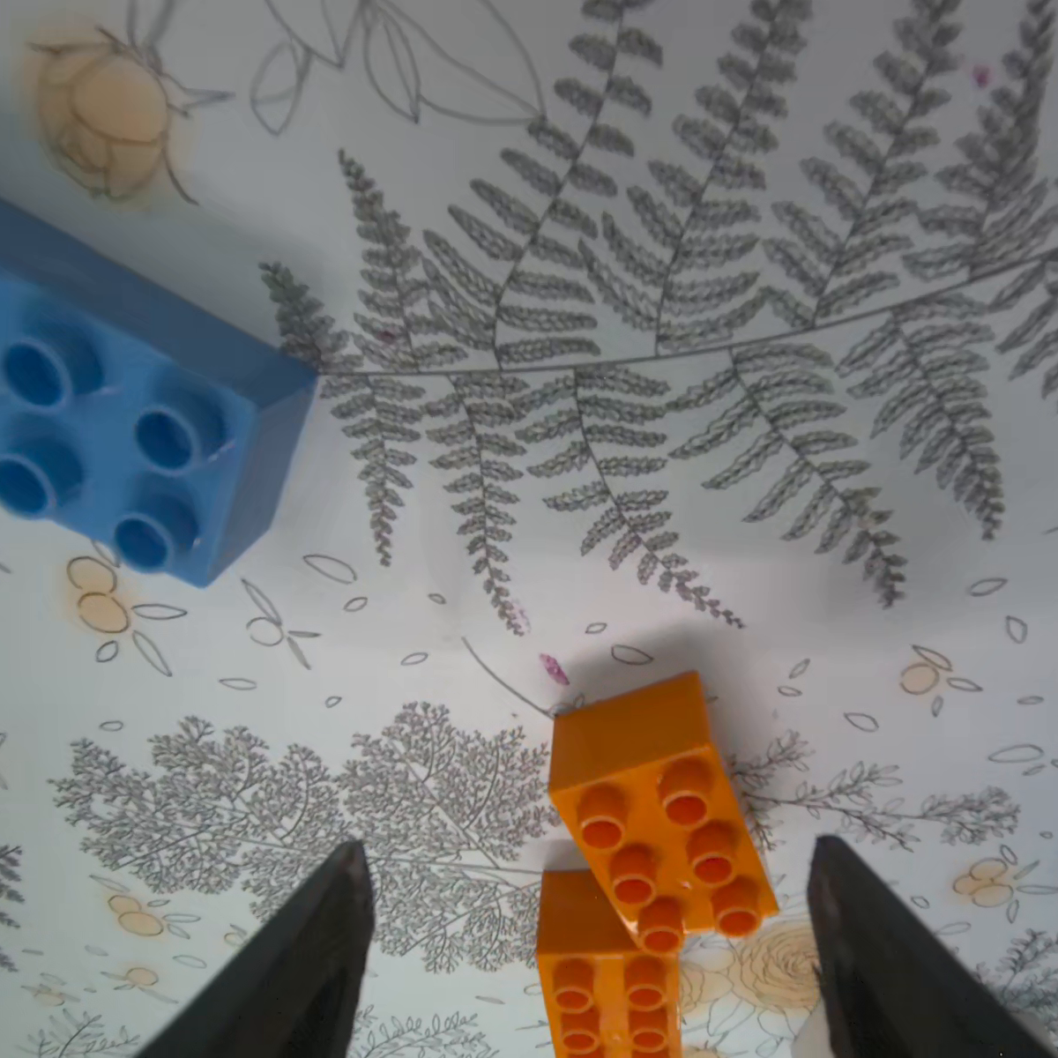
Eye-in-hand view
How wide does the hand have to open to take the orange brick at pixel (641,791), in m? The real width of the orange brick at pixel (641,791) is roughly 0.030 m.
I want to know how far the orange brick at pixel (641,791) is from the camera. Give it in m. The orange brick at pixel (641,791) appears at a camera distance of 0.108 m.
